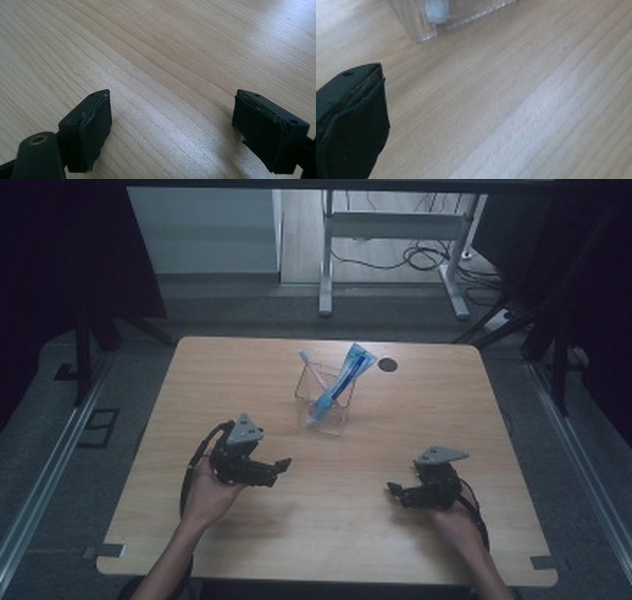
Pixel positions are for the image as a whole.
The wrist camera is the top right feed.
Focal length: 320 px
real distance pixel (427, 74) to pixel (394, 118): 39 millimetres
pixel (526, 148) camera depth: 193 millimetres
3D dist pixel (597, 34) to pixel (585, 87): 52 millimetres
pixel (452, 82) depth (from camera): 223 millimetres
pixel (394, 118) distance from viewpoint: 210 millimetres
